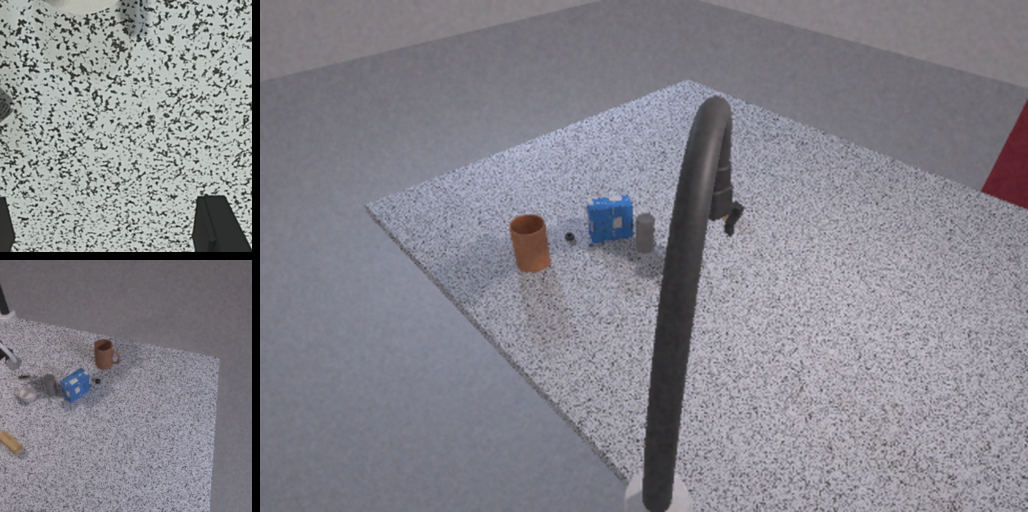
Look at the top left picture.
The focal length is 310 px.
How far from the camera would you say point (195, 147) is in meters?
0.213

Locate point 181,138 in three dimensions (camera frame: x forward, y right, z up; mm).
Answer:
(209, 38, -8)

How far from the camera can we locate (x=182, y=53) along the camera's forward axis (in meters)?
0.178

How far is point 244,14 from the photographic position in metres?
0.168

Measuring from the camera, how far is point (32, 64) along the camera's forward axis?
179mm

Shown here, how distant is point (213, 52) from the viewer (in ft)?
0.586

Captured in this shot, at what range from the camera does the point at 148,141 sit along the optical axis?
8.25 inches

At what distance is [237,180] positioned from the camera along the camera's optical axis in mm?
230

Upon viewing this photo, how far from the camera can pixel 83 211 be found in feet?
0.791

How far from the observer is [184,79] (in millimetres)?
187
